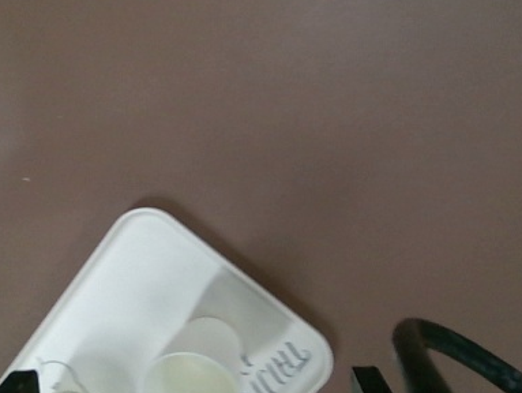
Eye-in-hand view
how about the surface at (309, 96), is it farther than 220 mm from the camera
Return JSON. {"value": true}
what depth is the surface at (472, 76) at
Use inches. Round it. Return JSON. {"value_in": 16}
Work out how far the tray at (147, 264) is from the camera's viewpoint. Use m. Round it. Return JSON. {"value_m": 0.45}
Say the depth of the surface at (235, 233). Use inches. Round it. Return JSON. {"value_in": 17}
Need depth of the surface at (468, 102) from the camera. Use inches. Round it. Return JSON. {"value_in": 16}
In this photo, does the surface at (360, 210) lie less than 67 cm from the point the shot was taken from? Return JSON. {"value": true}
